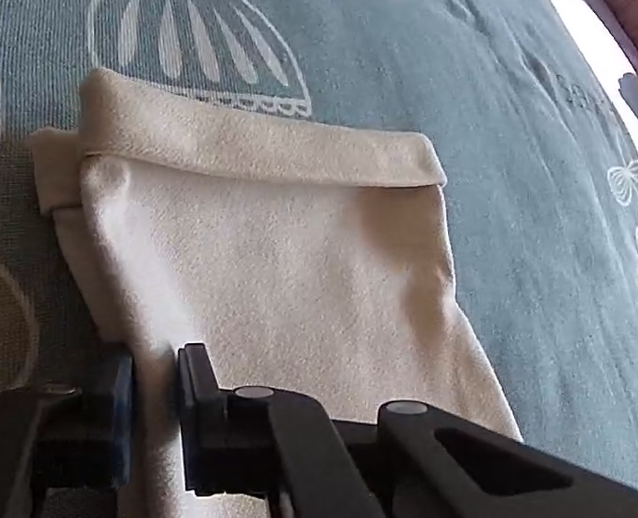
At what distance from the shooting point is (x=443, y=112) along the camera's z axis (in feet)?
1.240

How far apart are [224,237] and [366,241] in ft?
0.229

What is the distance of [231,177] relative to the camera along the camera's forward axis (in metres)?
0.193

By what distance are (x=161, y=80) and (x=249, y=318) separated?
99mm

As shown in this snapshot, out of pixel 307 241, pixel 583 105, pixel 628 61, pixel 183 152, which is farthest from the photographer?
pixel 628 61

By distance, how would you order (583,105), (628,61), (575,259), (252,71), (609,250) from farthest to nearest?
(628,61) > (583,105) > (609,250) > (575,259) > (252,71)

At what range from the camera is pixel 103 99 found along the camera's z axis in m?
0.164

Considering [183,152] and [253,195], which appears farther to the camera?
[253,195]

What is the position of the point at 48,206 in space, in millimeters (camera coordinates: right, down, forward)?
(-72, -14, 176)

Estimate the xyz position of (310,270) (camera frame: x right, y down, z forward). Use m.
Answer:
(-0.003, 0.004, 0.231)

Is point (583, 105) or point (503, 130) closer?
point (503, 130)

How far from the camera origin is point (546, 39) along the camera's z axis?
601 mm

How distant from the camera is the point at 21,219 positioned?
0.180 m

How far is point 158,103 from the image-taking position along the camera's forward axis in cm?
17.2

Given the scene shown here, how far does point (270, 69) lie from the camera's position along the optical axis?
0.954 feet

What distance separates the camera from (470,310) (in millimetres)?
302

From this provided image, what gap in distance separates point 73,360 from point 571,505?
0.138m

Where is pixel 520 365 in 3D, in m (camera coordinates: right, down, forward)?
(0.094, 0.049, 0.309)

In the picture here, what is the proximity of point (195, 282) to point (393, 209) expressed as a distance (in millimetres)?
97

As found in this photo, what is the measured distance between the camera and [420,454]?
83mm

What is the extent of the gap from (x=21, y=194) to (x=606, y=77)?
677mm

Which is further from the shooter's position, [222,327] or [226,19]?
[226,19]

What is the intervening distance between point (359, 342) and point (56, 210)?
111 millimetres
